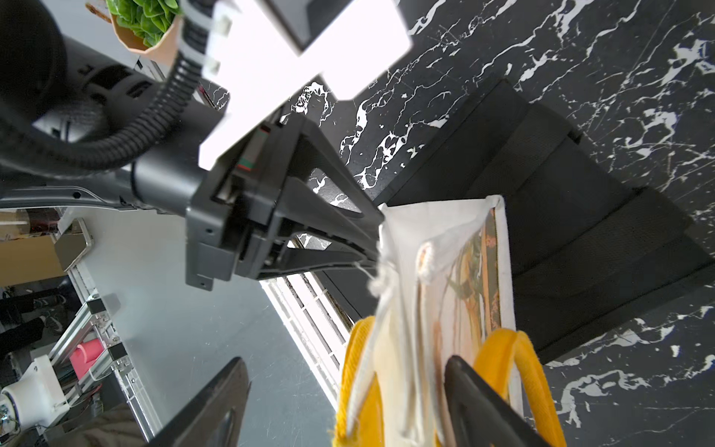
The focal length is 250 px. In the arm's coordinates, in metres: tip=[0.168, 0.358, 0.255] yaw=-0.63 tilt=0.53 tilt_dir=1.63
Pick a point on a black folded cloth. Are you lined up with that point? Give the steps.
Black folded cloth: at (561, 240)
Where the gripper would land: (414, 258)
Error right in the picture ≈ 0.149 m
Error up in the picture ≈ 0.030 m
Picture right, in the arm's axes = (cos(yaw), sin(yaw)) = (cos(-0.63), sin(-0.63)) = (0.808, -0.589)
Picture up, in the arm's axes = (-sin(yaw), cos(yaw)) = (0.589, 0.808)
Move = error right × picture right + error up × picture up = 0.149 × (0.808, -0.589) + 0.030 × (0.589, 0.808) = (0.138, -0.064) m
New position = tip + move = (0.168, 0.358) + (0.138, -0.064) = (0.306, 0.294) m
Length of the move = √(0.138² + (-0.064)²) = 0.152 m
Lined up (within 0.02 m)? 0.152 ≥ 0.02, so no
